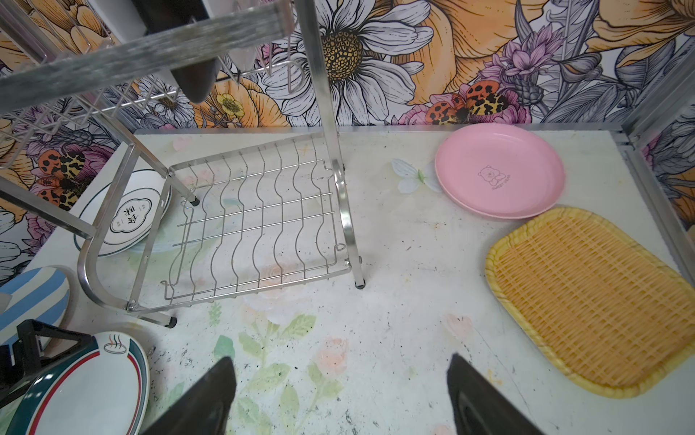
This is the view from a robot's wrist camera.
In this picture, how far from the camera is point (461, 186) (mm)? -> 430 mm
Depth to point (420, 32), please. (Unit: mm) -> 406 mm
which one closer to camera, point (543, 260) or point (474, 416)? -> Point (474, 416)
Say whether point (480, 195) sits closer to the lens than point (492, 275) does. -> No
